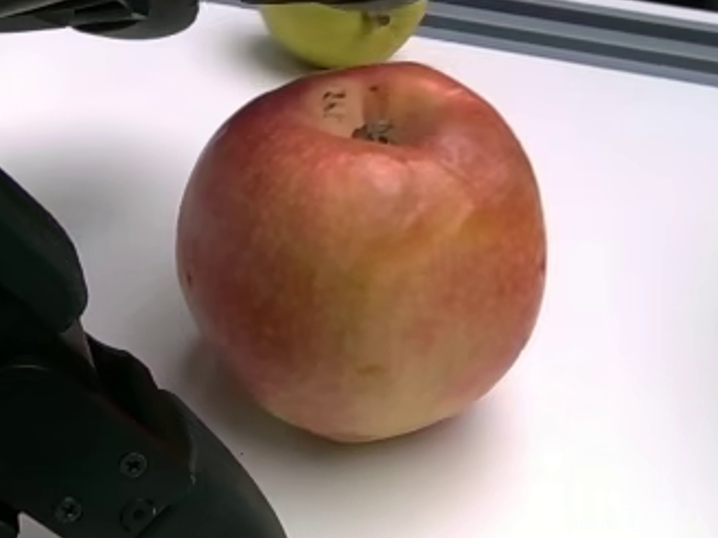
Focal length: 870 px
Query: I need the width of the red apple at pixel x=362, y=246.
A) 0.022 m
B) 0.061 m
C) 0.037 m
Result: B) 0.061 m
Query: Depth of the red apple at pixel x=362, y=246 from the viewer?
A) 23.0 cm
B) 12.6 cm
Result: B) 12.6 cm
